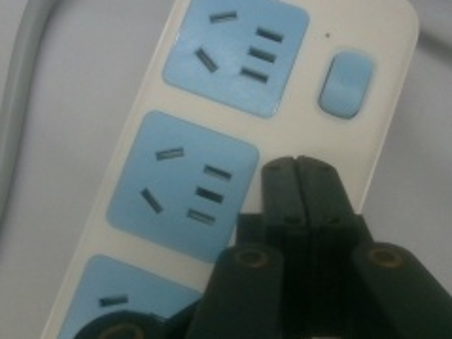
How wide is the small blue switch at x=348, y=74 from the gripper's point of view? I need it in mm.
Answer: About 11 mm
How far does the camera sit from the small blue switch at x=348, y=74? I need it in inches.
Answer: About 4.6 in
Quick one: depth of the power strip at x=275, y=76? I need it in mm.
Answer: About 117 mm
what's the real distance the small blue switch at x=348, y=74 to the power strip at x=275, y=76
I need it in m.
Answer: About 0.021 m
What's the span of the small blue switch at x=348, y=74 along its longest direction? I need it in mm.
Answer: About 19 mm
